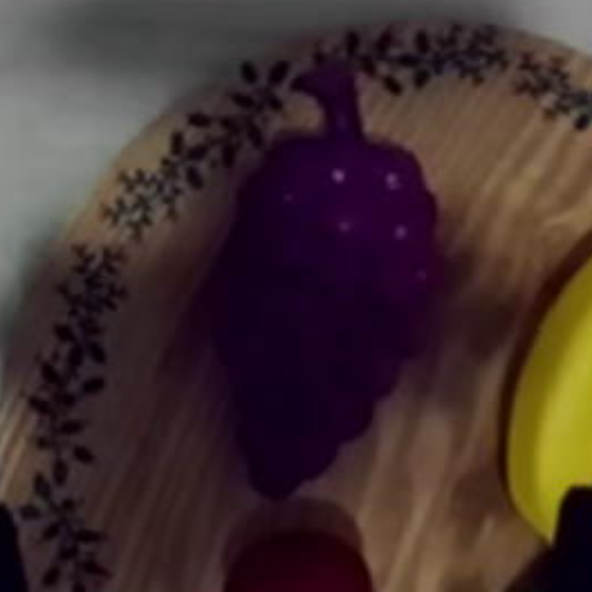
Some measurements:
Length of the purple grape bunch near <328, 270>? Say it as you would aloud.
Five inches.

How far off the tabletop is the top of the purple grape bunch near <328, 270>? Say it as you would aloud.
Two inches.

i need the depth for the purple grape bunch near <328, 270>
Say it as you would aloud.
Ten inches.

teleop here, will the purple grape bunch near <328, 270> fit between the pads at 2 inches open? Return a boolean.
False

